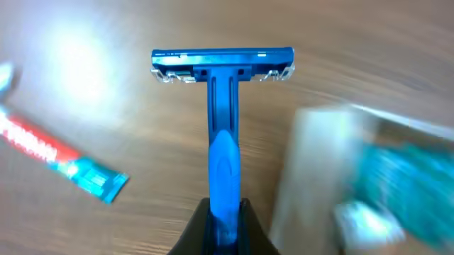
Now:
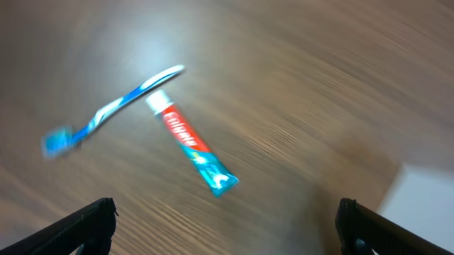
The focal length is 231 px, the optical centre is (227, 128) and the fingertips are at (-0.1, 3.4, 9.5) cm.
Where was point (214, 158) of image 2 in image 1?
[90, 163]
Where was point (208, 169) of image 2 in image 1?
[87, 177]
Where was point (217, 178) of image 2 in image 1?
[100, 183]
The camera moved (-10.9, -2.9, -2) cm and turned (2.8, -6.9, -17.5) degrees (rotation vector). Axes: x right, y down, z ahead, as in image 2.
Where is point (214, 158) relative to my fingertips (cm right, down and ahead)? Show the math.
In image 1: (90, 163)
Lens distortion: small
With the camera's turn undone = (90, 163) rotated by (-2.8, 6.9, 17.5) degrees = (119, 135)
Parallax in x = 119 − 214 = -95 px
Pixels from centre = 119 − 227 = -108 px
Depth = (focal length × move right − pixels from centre × move ahead) / parallax = (231 × (-10.9) − (-108) × (-2)) / (-95) = (-2517.9 − 216) / (-95) = -2733.9 / (-95) = 28.8 cm
Right of the camera = (x − centre x) × depth / focal length = (214 − 227) × 28.8 / 231 = -1.6 cm
Down from the camera = (y − centre y) × depth / focal length = (158 − 128) × 28.8 / 231 = 3.7 cm
From the fingertips = (right, down, depth) − fingertips = (-1.6, 3.7, 28.8) − (-0.1, 3.4, 9.5) = (-1.5, 0.3, 19.3) cm
Between the fingers? no
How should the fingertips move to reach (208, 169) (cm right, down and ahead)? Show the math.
In image 1: (87, 177)
Lens distortion: small
With the camera's turn undone = (87, 177) rotated by (-2.8, 6.9, 17.5) degrees = (112, 147)
Parallax in x = 112 − 208 = -96 px
Pixels from centre = 112 − 227 = -115 px
Depth = (focal length × move right − pixels from centre × move ahead) / parallax = (231 × (-10.9) − (-115) × (-2)) / (-96) = (-2517.9 − 230) / (-96) = -2747.9 / (-96) = 28.6 cm
Right of the camera = (x − centre x) × depth / focal length = (208 − 227) × 28.6 / 231 = -2.4 cm
Down from the camera = (y − centre y) × depth / focal length = (169 − 128) × 28.6 / 231 = 5.1 cm
From the fingertips = (right, down, depth) − fingertips = (-2.4, 5.1, 28.6) − (-0.1, 3.4, 9.5) = (-2.3, 1.7, 19.1) cm
Between the fingers? no
